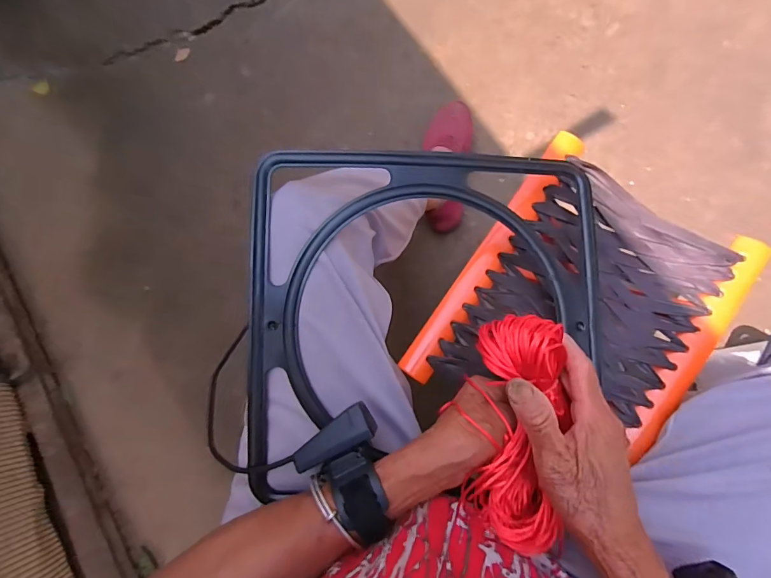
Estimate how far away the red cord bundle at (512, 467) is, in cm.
31.6
